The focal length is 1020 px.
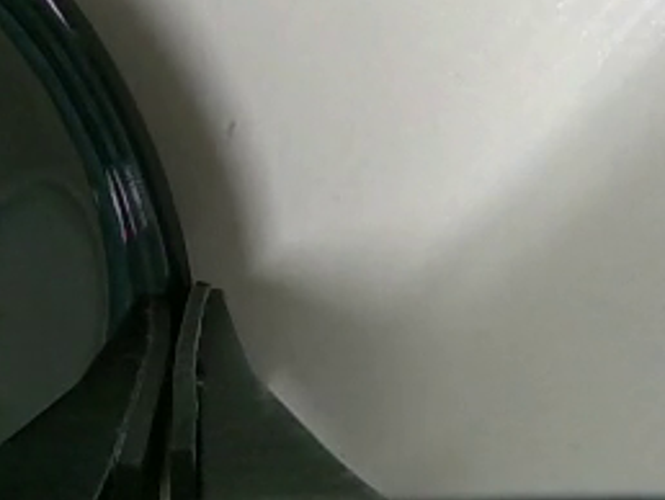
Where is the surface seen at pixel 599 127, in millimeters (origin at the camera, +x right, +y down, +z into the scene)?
(34, -16, 133)

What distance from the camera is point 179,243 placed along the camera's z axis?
0.15 metres

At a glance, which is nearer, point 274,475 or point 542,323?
point 274,475

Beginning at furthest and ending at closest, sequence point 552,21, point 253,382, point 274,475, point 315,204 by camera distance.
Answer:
point 315,204, point 552,21, point 253,382, point 274,475

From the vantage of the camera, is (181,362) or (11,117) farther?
(11,117)

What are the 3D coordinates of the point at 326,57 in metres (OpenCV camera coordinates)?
(-0.001, -0.027, 0.142)

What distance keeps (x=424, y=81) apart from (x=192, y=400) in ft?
0.20

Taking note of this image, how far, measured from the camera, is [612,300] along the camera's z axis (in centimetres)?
14.2

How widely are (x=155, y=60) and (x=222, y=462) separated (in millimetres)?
83

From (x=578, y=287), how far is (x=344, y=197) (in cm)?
3.5

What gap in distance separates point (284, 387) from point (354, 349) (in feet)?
0.05

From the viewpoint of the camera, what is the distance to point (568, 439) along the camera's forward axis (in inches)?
6.03

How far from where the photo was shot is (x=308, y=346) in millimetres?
162

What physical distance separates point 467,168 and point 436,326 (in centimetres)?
2.5

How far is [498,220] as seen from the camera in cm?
14.3

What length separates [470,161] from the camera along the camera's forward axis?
0.14 m

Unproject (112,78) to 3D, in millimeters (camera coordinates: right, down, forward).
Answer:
(-32, -25, 145)

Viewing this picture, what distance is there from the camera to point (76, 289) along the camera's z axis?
0.17 meters

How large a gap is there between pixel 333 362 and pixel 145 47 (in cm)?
5.7

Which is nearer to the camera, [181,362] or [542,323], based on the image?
[181,362]

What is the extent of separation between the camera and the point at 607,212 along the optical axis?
13.7 centimetres

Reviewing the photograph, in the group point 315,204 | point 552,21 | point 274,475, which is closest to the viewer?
point 274,475

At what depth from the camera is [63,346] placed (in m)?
0.18
